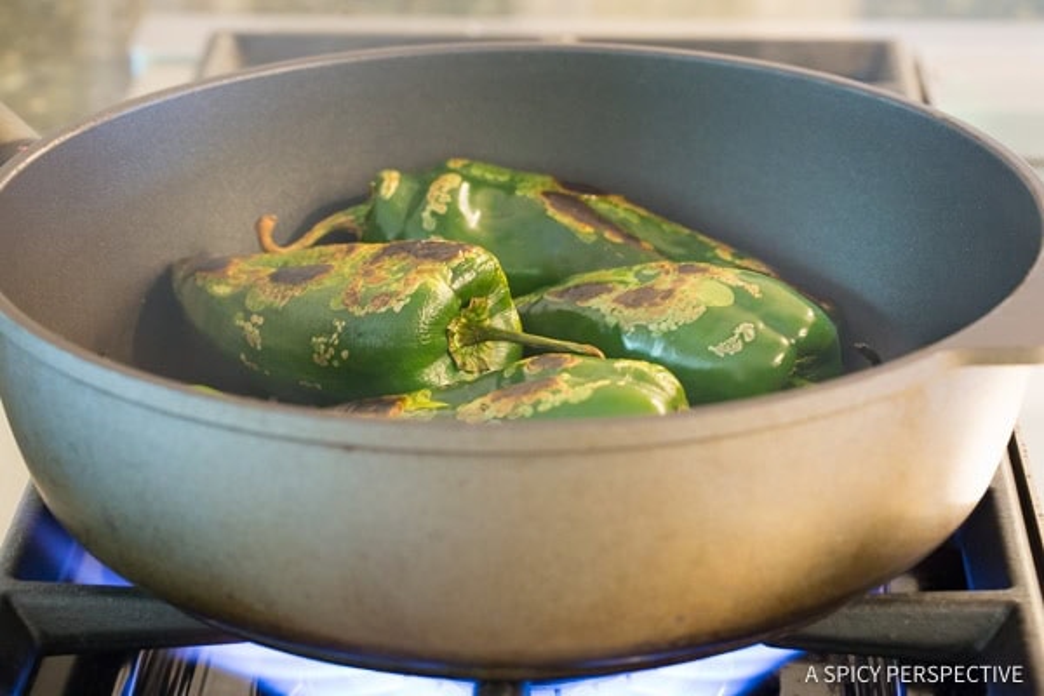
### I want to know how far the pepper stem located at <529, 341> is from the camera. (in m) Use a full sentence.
The z-distance from the camera to the pepper stem located at <529, 341> is 0.541 m.

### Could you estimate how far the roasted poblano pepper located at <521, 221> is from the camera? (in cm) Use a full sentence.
The estimated depth of the roasted poblano pepper located at <521, 221> from the camera is 60.1 cm.

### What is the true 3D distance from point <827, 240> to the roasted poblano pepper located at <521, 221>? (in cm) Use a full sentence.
The segment joining point <827, 240> and the roasted poblano pepper located at <521, 221> has a length of 8.8 cm.

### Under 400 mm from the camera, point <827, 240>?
no

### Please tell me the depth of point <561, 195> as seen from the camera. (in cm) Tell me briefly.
The z-distance from the camera to point <561, 195> is 60.5 cm.

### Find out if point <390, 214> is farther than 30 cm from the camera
yes

